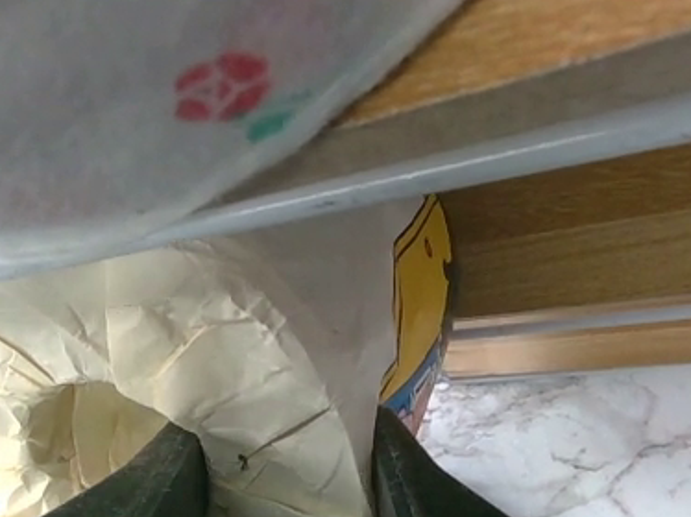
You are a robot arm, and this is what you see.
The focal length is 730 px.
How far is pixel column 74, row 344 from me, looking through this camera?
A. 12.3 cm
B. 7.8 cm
A.
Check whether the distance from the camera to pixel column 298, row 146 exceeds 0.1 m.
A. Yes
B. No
B.
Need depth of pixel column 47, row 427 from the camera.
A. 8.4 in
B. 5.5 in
B.
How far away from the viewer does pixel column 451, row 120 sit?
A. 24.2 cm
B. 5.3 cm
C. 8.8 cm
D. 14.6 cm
B.
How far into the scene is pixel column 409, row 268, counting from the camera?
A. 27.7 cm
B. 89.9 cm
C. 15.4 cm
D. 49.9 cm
C.
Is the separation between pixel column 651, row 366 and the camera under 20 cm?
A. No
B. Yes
A.
